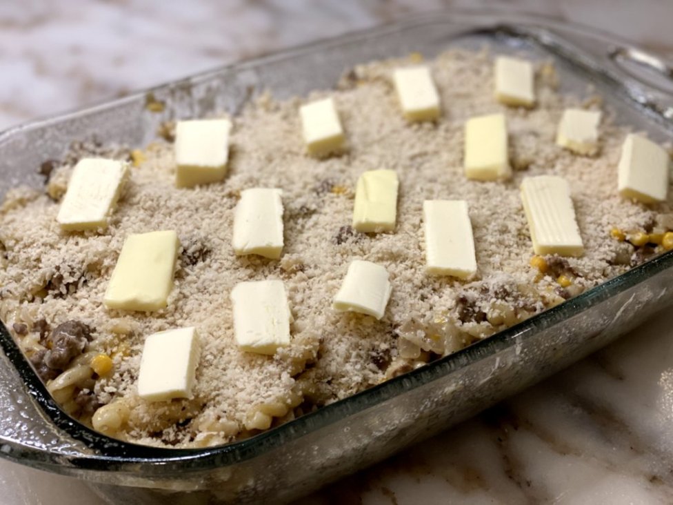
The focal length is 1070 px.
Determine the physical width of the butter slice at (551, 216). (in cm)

1.7

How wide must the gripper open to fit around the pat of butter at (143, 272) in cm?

2.0

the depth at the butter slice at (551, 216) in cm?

37.9

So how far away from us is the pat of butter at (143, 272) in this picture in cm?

35.1

